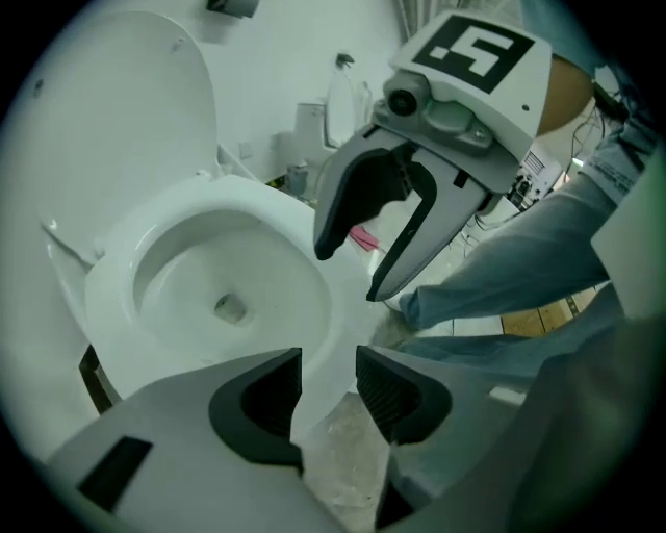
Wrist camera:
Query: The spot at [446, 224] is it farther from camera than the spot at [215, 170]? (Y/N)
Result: N
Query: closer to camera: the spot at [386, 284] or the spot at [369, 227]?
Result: spot at [386, 284]
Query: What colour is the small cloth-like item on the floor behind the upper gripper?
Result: Pink
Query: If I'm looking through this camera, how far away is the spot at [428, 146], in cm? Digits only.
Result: 8.9
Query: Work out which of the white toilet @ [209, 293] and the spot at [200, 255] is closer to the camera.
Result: spot at [200, 255]
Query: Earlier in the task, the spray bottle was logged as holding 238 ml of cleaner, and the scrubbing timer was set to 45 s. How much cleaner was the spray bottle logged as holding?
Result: 238 ml
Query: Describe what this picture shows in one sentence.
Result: A wrist or gripper camera looks down at a white toilet in a cluttered room, with its own gripper jaws at the bottom, a second gripper with a black-and-white marker above, and a person's legs in blue trousers on the right.
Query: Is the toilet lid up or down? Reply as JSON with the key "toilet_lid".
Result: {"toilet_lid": "up"}
